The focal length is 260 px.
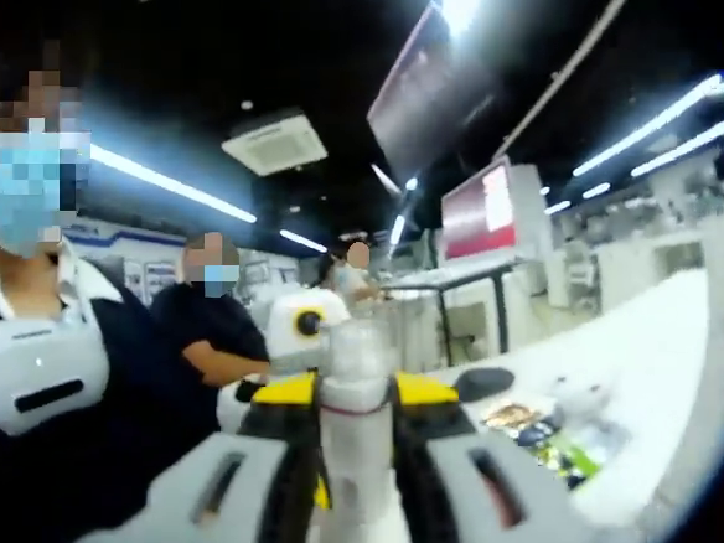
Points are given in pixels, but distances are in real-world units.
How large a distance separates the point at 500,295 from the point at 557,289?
10.121ft

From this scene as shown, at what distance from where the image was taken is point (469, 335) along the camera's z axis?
1791mm

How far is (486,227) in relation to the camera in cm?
62.3

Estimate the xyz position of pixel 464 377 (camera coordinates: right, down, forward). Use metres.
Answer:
(0.151, 0.157, 0.341)

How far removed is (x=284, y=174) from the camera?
139.93 inches

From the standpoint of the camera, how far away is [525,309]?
1732 mm

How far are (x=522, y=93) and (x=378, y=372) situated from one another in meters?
3.49

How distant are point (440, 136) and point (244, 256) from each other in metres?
5.21

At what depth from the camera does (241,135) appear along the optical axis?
2.21 meters

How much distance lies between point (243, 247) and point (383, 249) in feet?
9.67

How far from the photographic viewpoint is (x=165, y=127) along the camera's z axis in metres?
1.76

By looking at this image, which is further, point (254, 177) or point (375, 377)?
point (254, 177)

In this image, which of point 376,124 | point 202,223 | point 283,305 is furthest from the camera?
point 202,223

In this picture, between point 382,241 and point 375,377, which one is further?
point 382,241

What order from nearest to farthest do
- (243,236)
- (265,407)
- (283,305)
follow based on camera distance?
1. (265,407)
2. (283,305)
3. (243,236)

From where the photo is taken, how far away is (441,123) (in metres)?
0.62

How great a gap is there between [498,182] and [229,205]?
14.500 ft

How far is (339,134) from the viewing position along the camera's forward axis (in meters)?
2.75

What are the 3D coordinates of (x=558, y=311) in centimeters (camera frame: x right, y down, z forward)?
(263.5, 55.9, 273.1)

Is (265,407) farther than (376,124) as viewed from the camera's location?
No

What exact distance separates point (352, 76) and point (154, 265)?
4.29 m

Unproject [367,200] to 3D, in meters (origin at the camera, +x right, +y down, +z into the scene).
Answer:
(0.109, -1.365, 4.858)

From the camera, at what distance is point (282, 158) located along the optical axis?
113.03 inches
